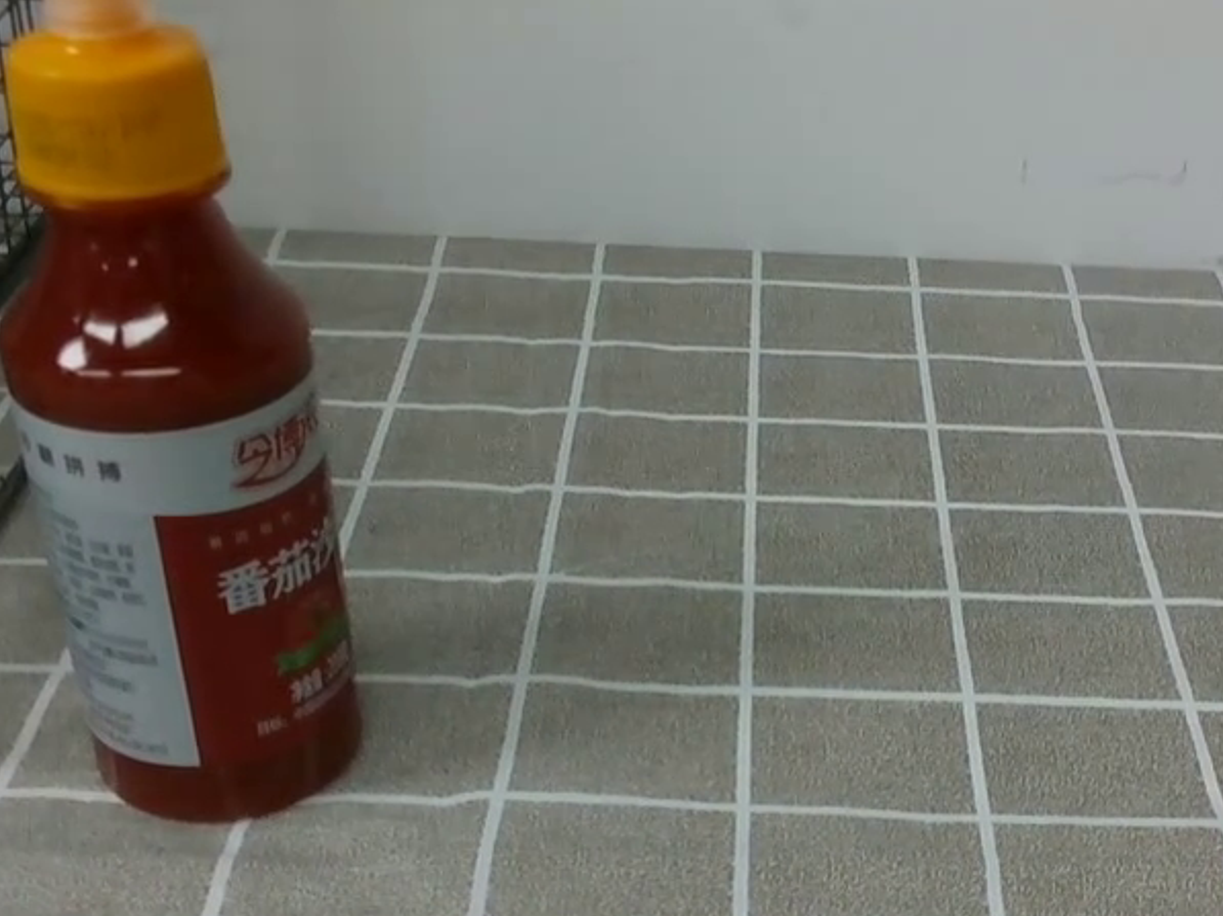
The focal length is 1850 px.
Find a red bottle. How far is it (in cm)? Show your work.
Pixel: (156, 359)
Endpoints: (4, 372), (298, 305)
Size in pixels = √((298 - 4)² + (372 - 305)²) = 302 px
Real size ≈ 5.1 cm
Depth = focal length × real size / size in pixels = 1850 × 5.1 / 302 = 31.2 cm
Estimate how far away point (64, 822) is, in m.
0.372
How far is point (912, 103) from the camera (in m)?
0.592
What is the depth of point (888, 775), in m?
0.404
